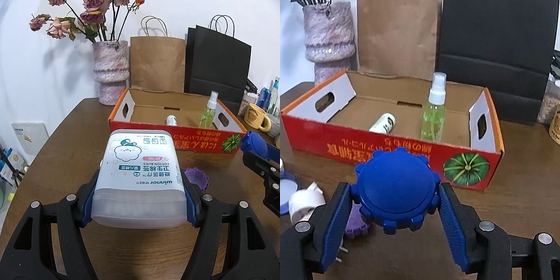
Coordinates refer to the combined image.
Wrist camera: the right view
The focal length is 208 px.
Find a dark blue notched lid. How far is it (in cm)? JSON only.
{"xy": [395, 190], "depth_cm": 11.1}
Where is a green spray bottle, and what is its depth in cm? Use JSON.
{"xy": [434, 112], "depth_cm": 28.3}
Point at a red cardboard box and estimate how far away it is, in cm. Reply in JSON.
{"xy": [347, 144], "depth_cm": 28.1}
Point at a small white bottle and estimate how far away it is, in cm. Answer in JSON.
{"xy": [383, 122], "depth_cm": 35.0}
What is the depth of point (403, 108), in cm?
45.3
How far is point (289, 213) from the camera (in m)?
0.223
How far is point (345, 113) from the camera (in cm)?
43.1
